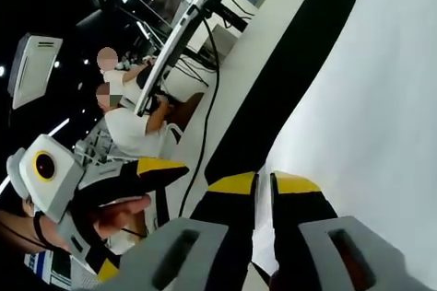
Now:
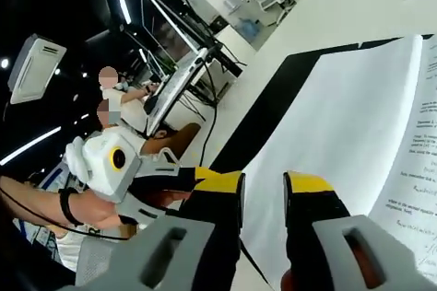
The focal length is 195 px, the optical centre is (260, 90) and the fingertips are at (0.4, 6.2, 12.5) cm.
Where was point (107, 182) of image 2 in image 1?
[37, 197]
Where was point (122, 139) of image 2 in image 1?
[48, 141]
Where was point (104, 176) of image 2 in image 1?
[33, 190]
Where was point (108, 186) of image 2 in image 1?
[39, 202]
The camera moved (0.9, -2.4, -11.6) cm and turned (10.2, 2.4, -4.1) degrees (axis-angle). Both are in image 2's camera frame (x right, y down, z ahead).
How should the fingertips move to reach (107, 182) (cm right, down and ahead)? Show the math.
Match in image 1: (37, 197)
Lens distortion: too large to triangulate
Depth ~ 14.0 cm
Right of the camera ~ -16.1 cm
Down from the camera ~ 9.8 cm
Offset = (right, down, depth) - fingertips = (-16.1, 9.8, 14.0) - (0.4, 6.2, 12.5) = (-16.5, 3.6, 1.5) cm
Between the fingers? no
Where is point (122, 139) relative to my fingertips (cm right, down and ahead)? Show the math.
Match in image 1: (48, 141)
Lens distortion: too large to triangulate
Depth ~ 17.4 cm
Right of the camera ~ -15.5 cm
Down from the camera ~ 5.6 cm
Offset = (right, down, depth) - fingertips = (-15.5, 5.6, 17.4) - (0.4, 6.2, 12.5) = (-15.9, -0.6, 4.9) cm
Between the fingers? no
